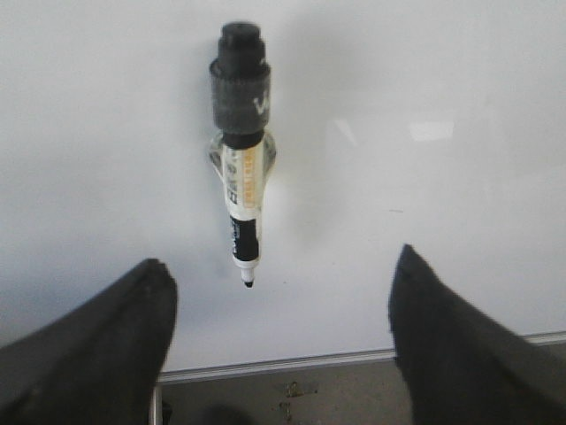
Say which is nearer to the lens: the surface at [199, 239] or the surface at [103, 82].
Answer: the surface at [103, 82]
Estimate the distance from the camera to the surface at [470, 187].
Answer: around 22.9 cm
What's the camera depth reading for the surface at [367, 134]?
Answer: around 20.1 cm
